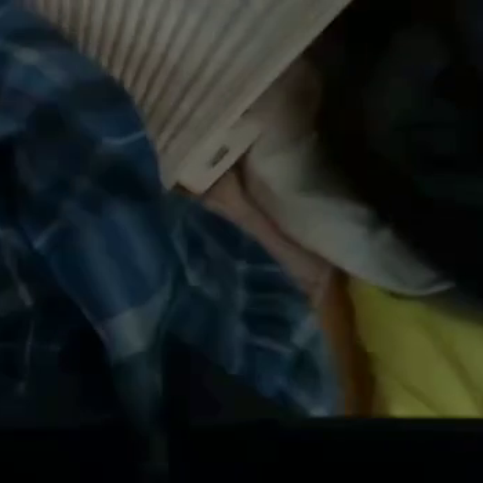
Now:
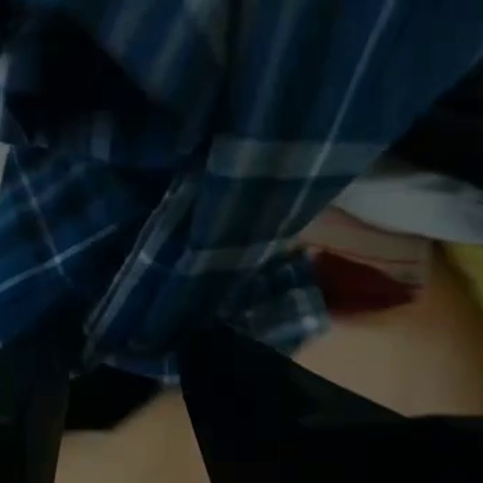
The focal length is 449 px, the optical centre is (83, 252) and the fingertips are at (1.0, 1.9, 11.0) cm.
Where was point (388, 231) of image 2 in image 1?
[301, 246]
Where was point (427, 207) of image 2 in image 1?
[343, 236]
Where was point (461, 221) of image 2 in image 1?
[370, 259]
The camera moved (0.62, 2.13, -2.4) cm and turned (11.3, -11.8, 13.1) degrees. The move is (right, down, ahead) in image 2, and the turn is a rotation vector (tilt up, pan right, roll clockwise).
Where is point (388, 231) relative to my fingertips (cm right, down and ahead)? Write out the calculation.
In image 1: (301, 246)
Lens distortion: small
With the camera's turn undone = (301, 246) rotated by (-11.3, 11.8, -13.1) degrees = (434, 272)
Shift in x = 434 - 388 = 46 px
Pixels from centre = 434 - 83 = 351 px
Depth = (focal length × move right - pixels from centre × move ahead) / shift = (449 × 0.62 - 351 × (-2.4)) / 46 = (278.38 - (-842.4)) / 46 = 1120.78 / 46 = 24.4 cm
Right of the camera ≈ 16.8 cm
Down from the camera ≈ -1.2 cm
From the fingertips = (right, down, depth) - fingertips = (16.8, -1.2, 24.4) - (1.0, 1.9, 11.0) = (15.8, -3.1, 13.4) cm
Between the fingers? no
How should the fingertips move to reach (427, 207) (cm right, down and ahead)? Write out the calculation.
In image 1: (343, 236)
Lens distortion: small
With the camera's turn undone = (343, 236) rotated by (-11.3, 11.8, -13.1) degrees = (482, 249)
Shift in x = 482 - 427 = 55 px
Pixels from centre = 482 - 83 = 399 px
Depth = (focal length × move right - pixels from centre × move ahead) / shift = (449 × 0.62 - 399 × (-2.4)) / 55 = (278.38 - (-957.6)) / 55 = 1235.98 / 55 = 22.5 cm
Right of the camera ≈ 17.5 cm
Down from the camera ≈ -2.3 cm
From the fingertips = (right, down, depth) - fingertips = (17.5, -2.3, 22.5) - (1.0, 1.9, 11.0) = (16.5, -4.2, 11.5) cm
Between the fingers? no
